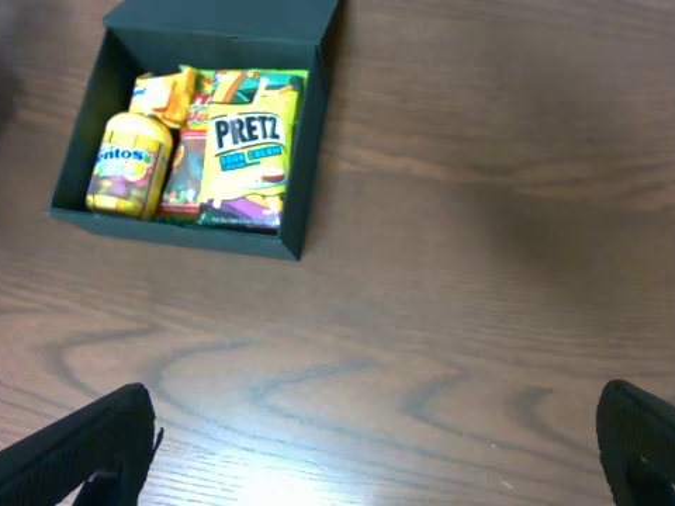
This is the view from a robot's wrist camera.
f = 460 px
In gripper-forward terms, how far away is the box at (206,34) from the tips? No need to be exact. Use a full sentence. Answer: Along the tool axis, the box at (206,34) sits beyond the tool tip by 15 inches.
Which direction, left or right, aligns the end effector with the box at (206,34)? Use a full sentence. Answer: Relative to the gripper, the box at (206,34) is on the left.
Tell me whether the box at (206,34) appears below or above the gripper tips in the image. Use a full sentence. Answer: In the image, the box at (206,34) is above the gripper tips.
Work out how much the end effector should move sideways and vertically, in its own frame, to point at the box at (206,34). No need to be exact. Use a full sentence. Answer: The alignment correction needed for the box at (206,34) in the end effector's frame is 6 inches left and 3 inches up.
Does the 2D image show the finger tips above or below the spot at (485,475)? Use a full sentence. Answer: The finger tips appear above the spot at (485,475) in the 2D image.
